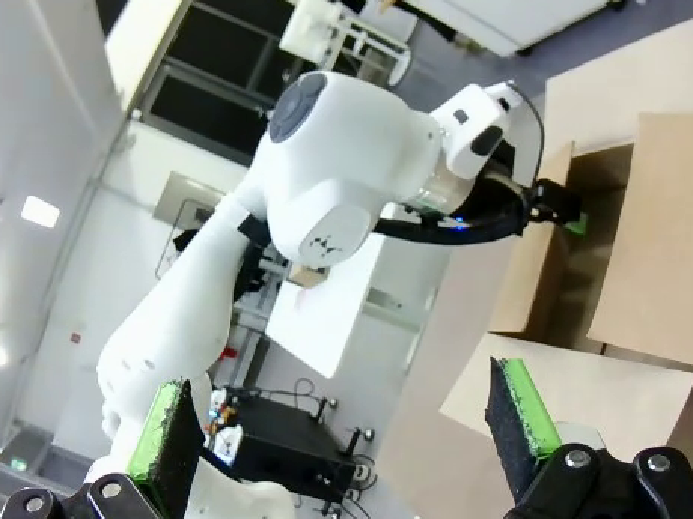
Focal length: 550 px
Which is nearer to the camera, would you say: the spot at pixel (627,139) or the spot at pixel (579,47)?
spot at pixel (627,139)
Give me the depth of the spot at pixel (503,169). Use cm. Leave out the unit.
51.9
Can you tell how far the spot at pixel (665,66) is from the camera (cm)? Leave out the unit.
52.0
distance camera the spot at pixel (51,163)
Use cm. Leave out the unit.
345.3
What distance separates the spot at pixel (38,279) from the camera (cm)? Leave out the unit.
406.4
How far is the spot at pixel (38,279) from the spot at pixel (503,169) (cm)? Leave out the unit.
445.7
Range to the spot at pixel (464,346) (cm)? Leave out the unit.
94.0
